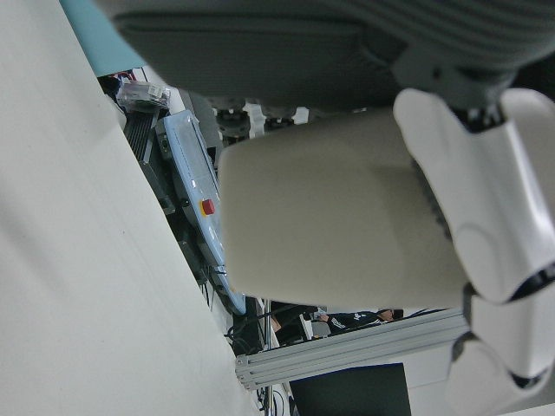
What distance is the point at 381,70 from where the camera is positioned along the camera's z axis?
8.9 centimetres

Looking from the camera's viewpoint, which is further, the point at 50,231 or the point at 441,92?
the point at 50,231

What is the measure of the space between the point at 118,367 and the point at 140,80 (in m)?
0.67

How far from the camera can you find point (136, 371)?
0.42 m

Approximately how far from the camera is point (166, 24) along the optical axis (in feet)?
0.26

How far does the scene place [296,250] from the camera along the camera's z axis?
11.0cm

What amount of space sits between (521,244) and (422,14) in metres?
0.04

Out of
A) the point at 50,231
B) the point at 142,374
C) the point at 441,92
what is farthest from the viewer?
the point at 142,374

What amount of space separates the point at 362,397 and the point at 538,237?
1197mm

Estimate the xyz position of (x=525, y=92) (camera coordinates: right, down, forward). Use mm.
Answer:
(62, -28, 100)

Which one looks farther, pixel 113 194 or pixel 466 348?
pixel 113 194

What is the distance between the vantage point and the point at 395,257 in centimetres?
10.5

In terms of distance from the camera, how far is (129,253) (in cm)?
46.6

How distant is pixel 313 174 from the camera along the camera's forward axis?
10.8 centimetres

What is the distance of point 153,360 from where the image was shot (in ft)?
1.50

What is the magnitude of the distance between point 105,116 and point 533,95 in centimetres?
48.9

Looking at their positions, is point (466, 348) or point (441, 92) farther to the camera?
point (466, 348)

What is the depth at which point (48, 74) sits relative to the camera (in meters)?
0.40

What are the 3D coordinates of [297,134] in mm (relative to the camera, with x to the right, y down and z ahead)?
(5, -20, 114)

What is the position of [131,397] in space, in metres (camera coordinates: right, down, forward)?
(-0.145, 0.188, 0.394)

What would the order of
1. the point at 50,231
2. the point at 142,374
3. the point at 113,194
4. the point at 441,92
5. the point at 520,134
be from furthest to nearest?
the point at 113,194 > the point at 142,374 > the point at 50,231 > the point at 520,134 > the point at 441,92

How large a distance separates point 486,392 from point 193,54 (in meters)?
0.10

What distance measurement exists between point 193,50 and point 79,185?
0.36m
